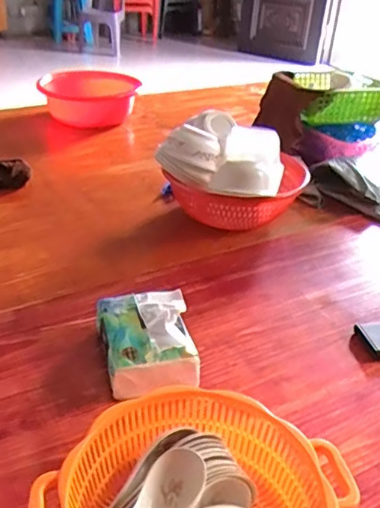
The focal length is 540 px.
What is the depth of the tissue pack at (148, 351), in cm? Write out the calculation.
Edge pixels: (127, 294), (147, 393)
Physical size ≈ 12.4 cm
Size in pixels = √((147 − 127)² + (393 − 294)²) = 101 px
Depth = focal length × physical size / size in pixels = 540 × 12.4 / 101 = 66.3 cm
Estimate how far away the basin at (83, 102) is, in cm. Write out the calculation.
Edge pixels: (36, 84), (142, 84)
Physical size ≈ 30.0 cm
Size in pixels = 142 − 36 = 106 px
Depth = focal length × physical size / size in pixels = 540 × 30.0 / 106 = 152.8 cm
